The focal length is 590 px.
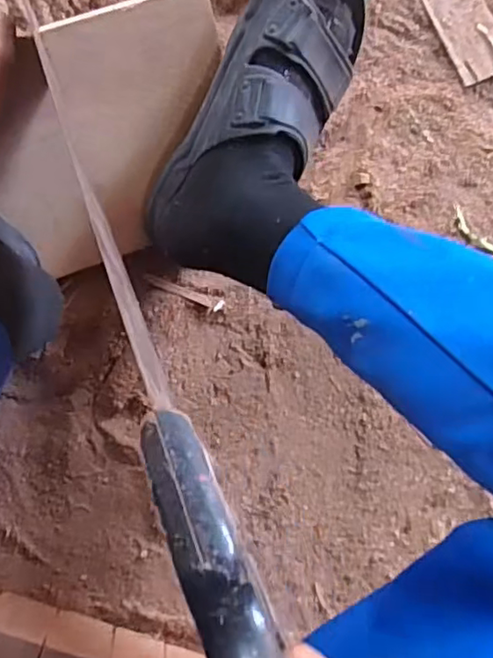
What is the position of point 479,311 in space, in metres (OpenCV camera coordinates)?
(0.118, -0.009, 0.303)

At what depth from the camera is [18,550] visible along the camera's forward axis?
522 mm

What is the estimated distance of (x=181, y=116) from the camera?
481mm

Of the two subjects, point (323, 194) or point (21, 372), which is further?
point (323, 194)

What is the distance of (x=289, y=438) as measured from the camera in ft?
1.841

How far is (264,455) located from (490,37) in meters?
0.493

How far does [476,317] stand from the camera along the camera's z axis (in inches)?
11.91

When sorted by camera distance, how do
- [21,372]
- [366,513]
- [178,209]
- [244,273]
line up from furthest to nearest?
[366,513] → [21,372] → [178,209] → [244,273]

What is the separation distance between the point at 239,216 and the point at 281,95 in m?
0.097

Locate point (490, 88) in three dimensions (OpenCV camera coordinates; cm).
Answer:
(25.9, -25.5, 62.0)

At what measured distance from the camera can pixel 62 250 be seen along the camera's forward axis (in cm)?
49.2

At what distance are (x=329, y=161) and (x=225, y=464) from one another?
0.312 meters

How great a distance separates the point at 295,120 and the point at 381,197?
0.585 ft

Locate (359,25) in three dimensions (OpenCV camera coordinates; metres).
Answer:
(0.092, -0.245, 0.467)

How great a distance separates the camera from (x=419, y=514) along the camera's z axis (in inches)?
22.83

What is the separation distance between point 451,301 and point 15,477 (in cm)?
40.3

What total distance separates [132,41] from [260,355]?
0.292 meters

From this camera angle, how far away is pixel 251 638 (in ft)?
0.692

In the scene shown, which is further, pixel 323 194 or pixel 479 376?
pixel 323 194

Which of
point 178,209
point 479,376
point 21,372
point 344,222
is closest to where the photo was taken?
point 479,376

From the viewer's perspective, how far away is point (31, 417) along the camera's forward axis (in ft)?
1.719

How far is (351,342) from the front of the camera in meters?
0.359
